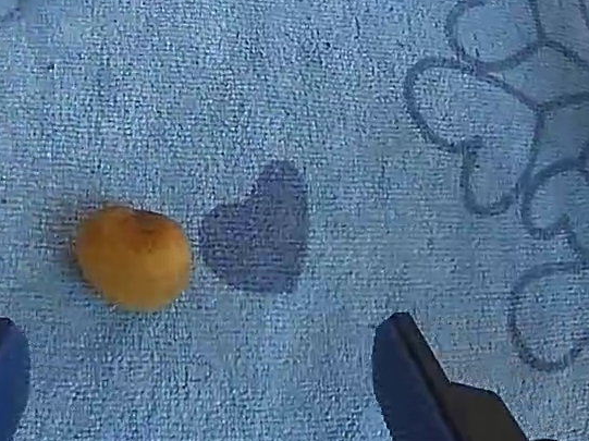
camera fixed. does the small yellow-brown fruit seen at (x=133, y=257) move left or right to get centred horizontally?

right

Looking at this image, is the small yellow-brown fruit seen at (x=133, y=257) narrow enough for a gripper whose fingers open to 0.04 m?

yes

